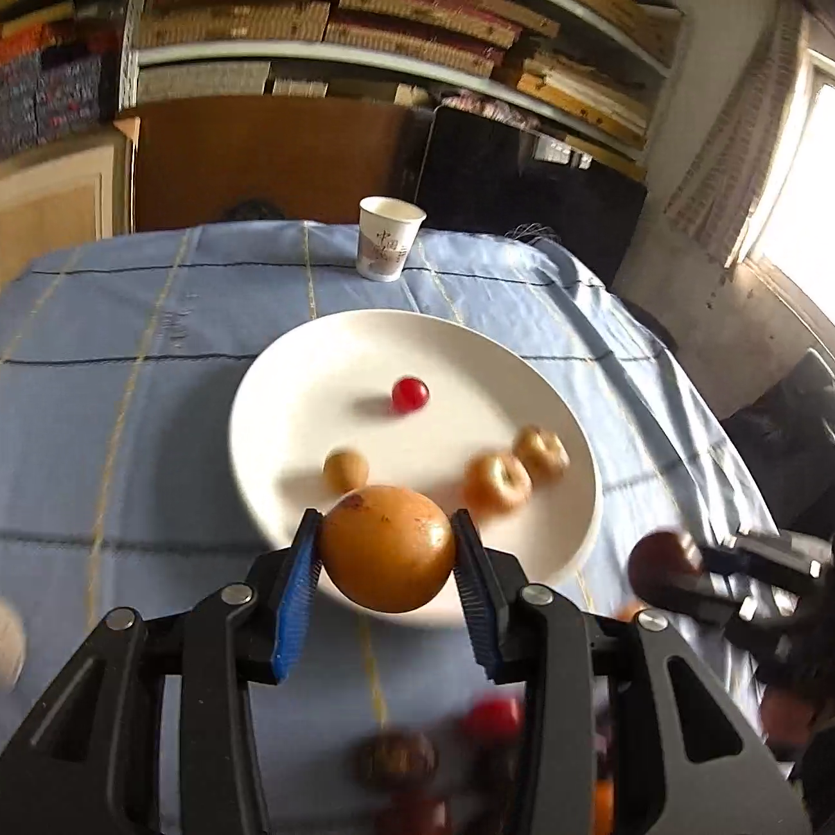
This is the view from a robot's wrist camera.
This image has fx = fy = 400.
Please check if the round orange-yellow fruit's width goes beyond 2 cm. Return JSON.
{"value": true}
In this picture, how far from the camera is the paper cup? In centimetres, please. Return JSON.
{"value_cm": 39.3}
Measure the straight-line distance from the white plate @ (327, 360) to the paper cup @ (390, 238). In centimetres, please. Return JSON.
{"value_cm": 18.0}
How far does the camera sit from the white plate? In centimetres, please. Return JSON.
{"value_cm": 30.5}
